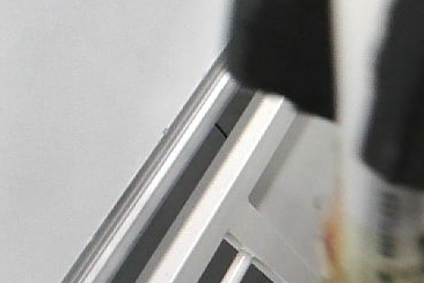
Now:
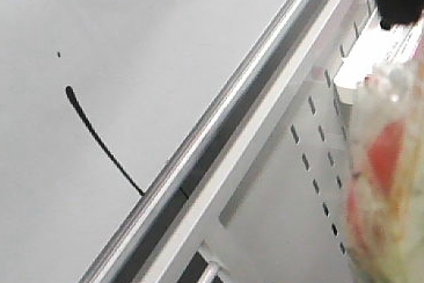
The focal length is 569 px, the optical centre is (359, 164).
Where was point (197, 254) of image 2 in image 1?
[224, 242]
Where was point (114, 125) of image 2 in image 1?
[69, 83]
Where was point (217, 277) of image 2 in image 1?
[252, 265]
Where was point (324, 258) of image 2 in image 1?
hidden
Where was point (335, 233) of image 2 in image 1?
hidden
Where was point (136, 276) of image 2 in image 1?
out of view
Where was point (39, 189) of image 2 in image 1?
out of view
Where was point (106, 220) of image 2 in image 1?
[70, 228]
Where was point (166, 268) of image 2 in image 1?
[174, 276]
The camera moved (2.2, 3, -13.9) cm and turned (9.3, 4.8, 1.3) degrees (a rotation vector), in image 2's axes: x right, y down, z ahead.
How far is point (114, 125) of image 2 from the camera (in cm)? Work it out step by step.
Match in image 1: (69, 83)
Lens distortion: small
Without the rotation = (69, 83) rotated by (-9.3, -4.8, -1.3) degrees = (8, 182)
Shift in x = 8 - 114 = -106 px
Pixels from centre = 8 - 359 = -351 px
Depth = (focal length * move right - pixels from centre * move ahead) / shift = (569 * 2.2 - (-351) * (-13.9)) / (-106) = (1251.8 - 4878.9) / (-106) = -3627.1 / (-106) = 34.2 cm
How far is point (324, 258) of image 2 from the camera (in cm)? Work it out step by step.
Match in image 1: hidden, so can't triangulate
Estimated depth ≈ 67.2 cm
